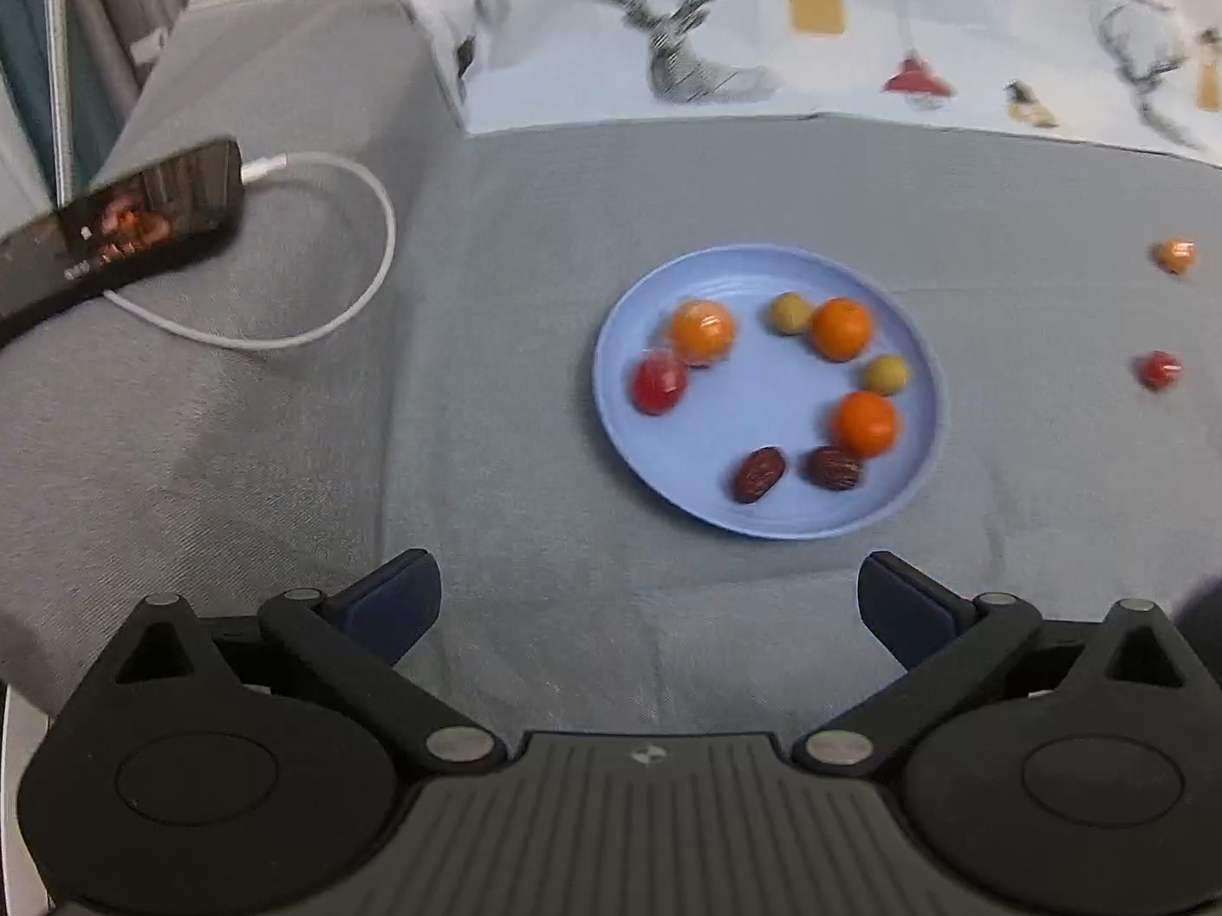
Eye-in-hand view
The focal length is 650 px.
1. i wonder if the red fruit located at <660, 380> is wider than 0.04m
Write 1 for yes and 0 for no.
0
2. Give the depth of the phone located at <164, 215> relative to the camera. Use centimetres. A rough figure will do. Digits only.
21
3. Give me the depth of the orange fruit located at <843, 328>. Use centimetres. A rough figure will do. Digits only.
37
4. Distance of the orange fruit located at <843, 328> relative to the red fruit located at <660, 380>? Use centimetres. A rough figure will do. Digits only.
12
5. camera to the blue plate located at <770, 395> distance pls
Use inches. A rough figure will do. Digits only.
15
